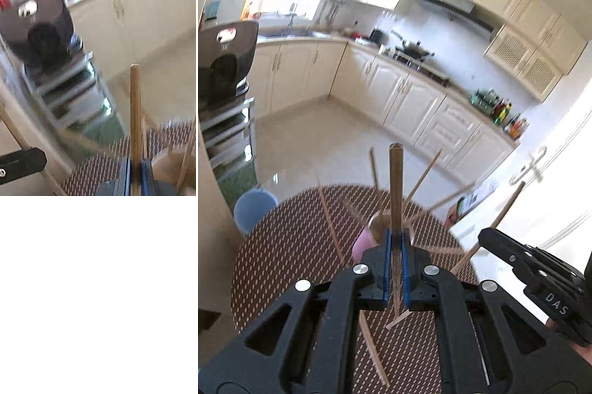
Does the metal rack near (69, 89) appear closer to the camera than the point at (174, 6) in this picture? Answer yes or no.
=> Yes
Depth estimate for the point at (128, 105), please. Answer in metres.
=> 1.60
camera to the point at (183, 39) distance pls
Answer in metres.
=> 2.03
Which of the point at (187, 46) and the point at (48, 29) is at the greater distance from the camera?
=> point at (187, 46)
What's the length of the vector from the point at (48, 29) to the metal rack near (69, 89)? Answer in metres.
=> 0.29
Need depth of the point at (160, 62) from the camera. Answer in metres.
=> 1.88
Find the depth of the point at (184, 29). Answer in metres.
=> 1.99
Please determine how far apart the point at (128, 105) and the point at (160, 62) are. Answer in metres.
=> 0.56
